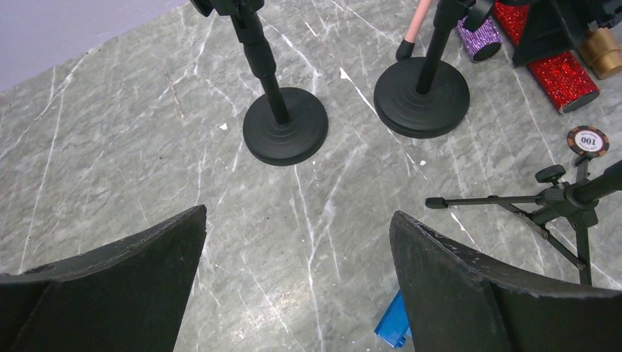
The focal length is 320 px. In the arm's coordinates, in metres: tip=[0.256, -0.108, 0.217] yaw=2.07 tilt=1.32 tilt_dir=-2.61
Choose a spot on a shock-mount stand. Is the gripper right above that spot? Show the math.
Shock-mount stand: pixel (286, 119)
Where the gripper would land: (329, 276)
Gap right in the picture ≈ -0.047 m
Gap up in the picture ≈ 0.181 m
Picture right, in the arm's axes = (cos(yaw), sin(yaw)) = (cos(2.07), sin(2.07)) = (-0.479, 0.878)
Picture up, in the arm's axes = (-sin(yaw), cos(yaw)) = (-0.878, -0.479)
Move = gap right × picture right + gap up × picture up = -0.047 × (-0.479, 0.878) + 0.181 × (-0.878, -0.479) = (-0.136, -0.128) m
New position = tip + move = (0.256, -0.108) + (-0.136, -0.128) = (0.120, -0.236) m
Distance to move = √((-0.136)² + (-0.128)²) = 0.187 m
Lined up (within 0.02 m)? 0.187 ≥ 0.02, so no
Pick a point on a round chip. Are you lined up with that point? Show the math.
Round chip: pixel (588, 141)
Where the gripper would land: (329, 276)
Gap right in the picture ≈ 0.293 m
Gap up in the picture ≈ 0.141 m
Picture right, in the arm's axes = (cos(yaw), sin(yaw)) = (cos(2.07), sin(2.07)) = (-0.479, 0.878)
Picture up, in the arm's axes = (-sin(yaw), cos(yaw)) = (-0.878, -0.479)
Move = gap right × picture right + gap up × picture up = 0.293 × (-0.479, 0.878) + 0.141 × (-0.878, -0.479) = (-0.264, 0.190) m
New position = tip + move = (0.256, -0.108) + (-0.264, 0.190) = (-0.008, 0.082) m
Distance to move = √((-0.264)² + 0.190²) = 0.325 m
Lined up (within 0.02 m)? 0.325 ≥ 0.02, so no
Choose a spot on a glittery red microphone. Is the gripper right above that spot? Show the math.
Glittery red microphone: pixel (560, 75)
Where the gripper would land: (329, 276)
Gap right in the picture ≈ 0.271 m
Gap up in the picture ≈ 0.213 m
Picture right, in the arm's axes = (cos(yaw), sin(yaw)) = (cos(2.07), sin(2.07)) = (-0.479, 0.878)
Picture up, in the arm's axes = (-sin(yaw), cos(yaw)) = (-0.878, -0.479)
Move = gap right × picture right + gap up × picture up = 0.271 × (-0.479, 0.878) + 0.213 × (-0.878, -0.479) = (-0.317, 0.136) m
New position = tip + move = (0.256, -0.108) + (-0.317, 0.136) = (-0.061, 0.028) m
Distance to move = √((-0.317)² + 0.136²) = 0.345 m
Lined up (within 0.02 m)? 0.345 ≥ 0.02, so no
